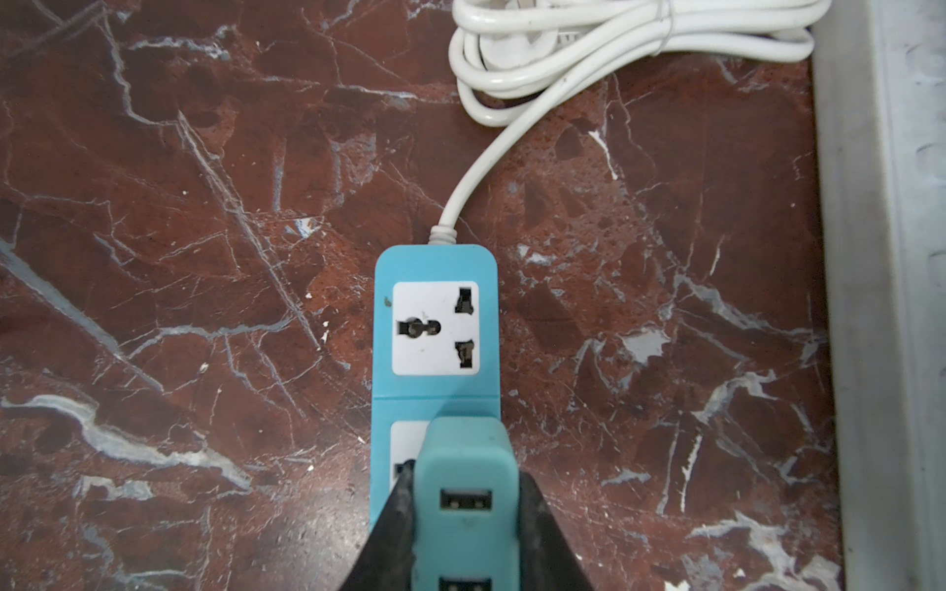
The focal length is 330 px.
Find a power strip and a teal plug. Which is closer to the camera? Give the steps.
Power strip: at (435, 370), depth ≈ 12.8 cm
Teal plug: at (464, 471), depth ≈ 8.3 cm
Comparison: 8.3 < 12.8
Answer: teal plug
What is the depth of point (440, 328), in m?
0.130
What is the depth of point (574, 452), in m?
0.152
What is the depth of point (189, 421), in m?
0.157
